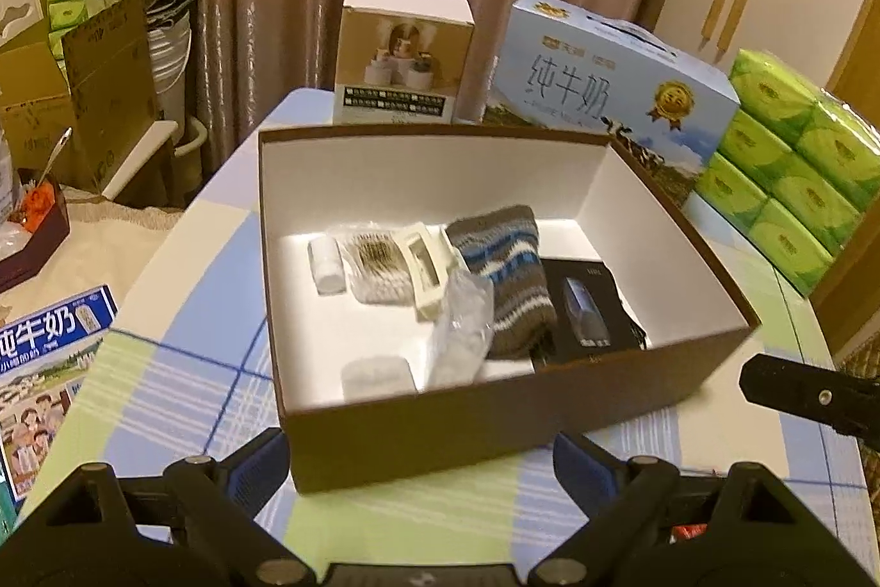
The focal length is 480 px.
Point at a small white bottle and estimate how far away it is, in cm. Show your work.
Location: (326, 267)
Edge pixels: (319, 235), (333, 295)
Size in pixels = sqrt((333 - 319)^2 + (295 - 235)^2) = 62 px
Physical size ≈ 5.3 cm
Distance from the camera = focal length * physical size / size in pixels = 480 * 5.3 / 62 = 41.0 cm
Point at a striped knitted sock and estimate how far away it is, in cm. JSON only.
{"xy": [508, 277], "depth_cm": 37.3}
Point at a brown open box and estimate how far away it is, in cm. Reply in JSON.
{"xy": [435, 430], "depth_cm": 25.4}
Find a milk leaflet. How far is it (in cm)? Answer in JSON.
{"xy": [44, 373], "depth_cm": 45.0}
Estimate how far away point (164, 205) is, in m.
1.275
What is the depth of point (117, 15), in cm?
75.1
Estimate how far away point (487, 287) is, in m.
0.318
